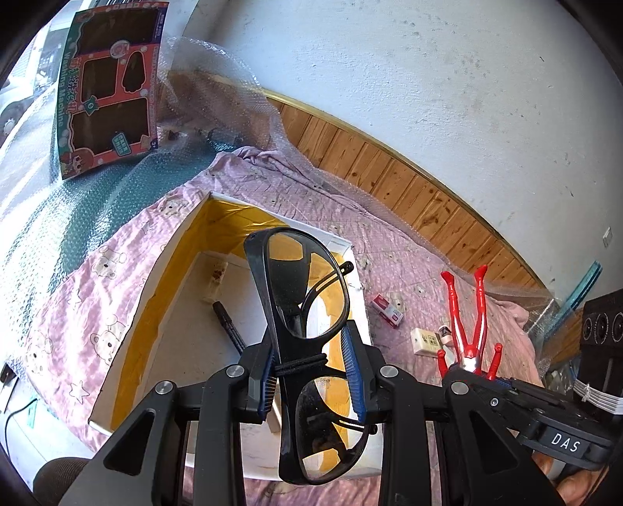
Please verify whether the lens is less than 30 cm from the point at (335, 211). Answer yes or no.
no

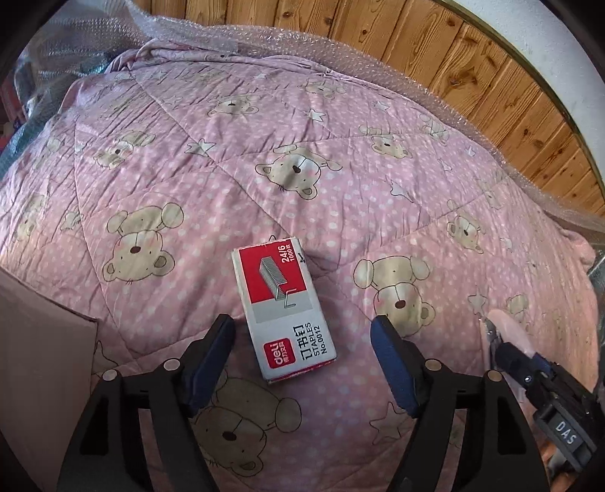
Please verify whether the lens is less than 70 cm from the point at (292, 67). Answer yes or no.
yes

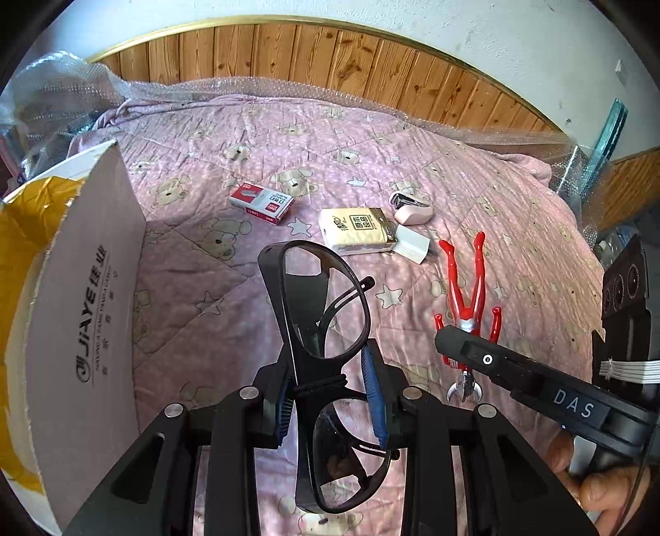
Please verify whether the lens is less than 14 cm from the point at (397, 275). Answer yes or no.
no

